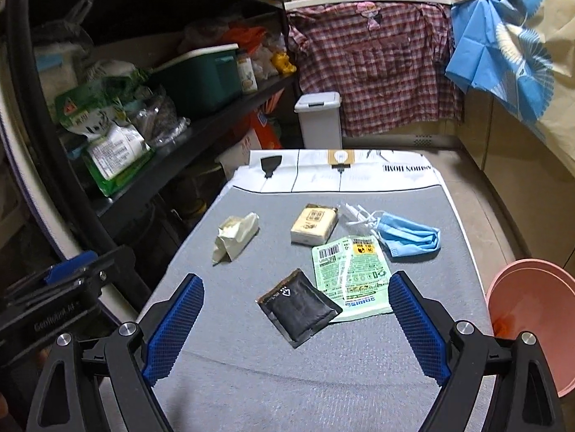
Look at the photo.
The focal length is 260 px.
in this photo, which way does the dark shelf rack @ (177, 150) have to slide to end up at the small tan packet: right or left?
Answer:
Right
The small tan packet won't move. To reach it, does the dark shelf rack @ (177, 150) go up or down in the image?
Answer:
Down
one word, left or right: which side of the blue face mask is the white lidded bin @ (320, 120) on in the picture?
Answer:
Left
When the crumpled cream wrapper is moved over to the white lidded bin @ (320, 120), does it end up farther from the camera or closer to it?
Answer:
Farther
